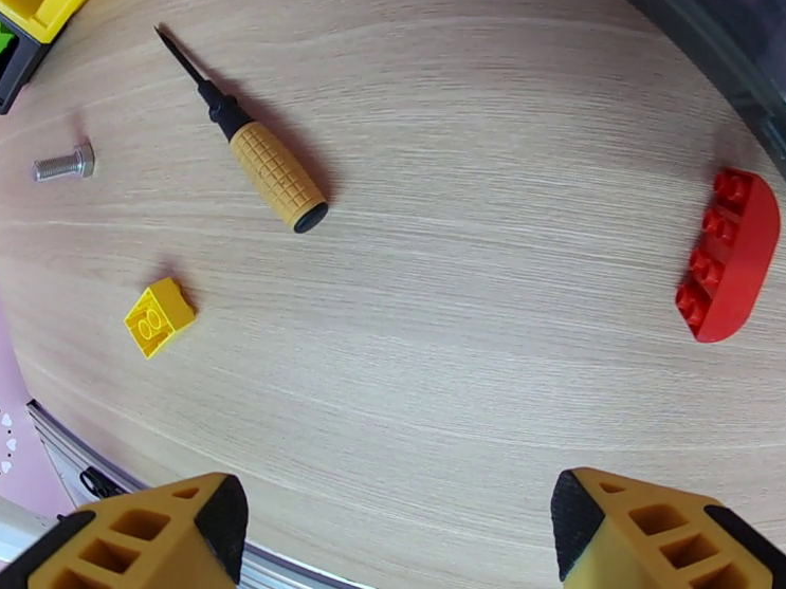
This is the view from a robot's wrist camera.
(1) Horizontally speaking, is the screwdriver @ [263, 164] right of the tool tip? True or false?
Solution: False.
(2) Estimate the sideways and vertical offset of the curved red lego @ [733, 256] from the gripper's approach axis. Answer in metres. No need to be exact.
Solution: The alignment correction needed for the curved red lego @ [733, 256] in the tool frame is 0.11 metres right and 0.04 metres up.
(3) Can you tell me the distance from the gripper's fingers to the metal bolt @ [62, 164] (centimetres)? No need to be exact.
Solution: The gap is 30 centimetres.
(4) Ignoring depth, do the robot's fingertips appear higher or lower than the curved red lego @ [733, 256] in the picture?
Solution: The robot's fingertips are lower in the picture.
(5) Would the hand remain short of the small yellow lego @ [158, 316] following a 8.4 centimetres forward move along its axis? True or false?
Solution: True.
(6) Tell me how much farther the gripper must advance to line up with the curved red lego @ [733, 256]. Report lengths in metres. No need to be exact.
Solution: About 0.05 metres along the axis.
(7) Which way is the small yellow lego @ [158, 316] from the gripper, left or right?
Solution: My answer: left.
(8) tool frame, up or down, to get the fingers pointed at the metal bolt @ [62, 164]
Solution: In the gripper's frame, pointing straight at the metal bolt @ [62, 164] requires the gripper to move up.
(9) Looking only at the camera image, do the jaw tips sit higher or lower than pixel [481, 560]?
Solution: The jaw tips are higher in the camera image.
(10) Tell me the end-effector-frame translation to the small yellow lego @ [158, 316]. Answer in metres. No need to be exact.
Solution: Move the gripper 0.14 metres left, 0.05 metres down and 0.15 metres forward.
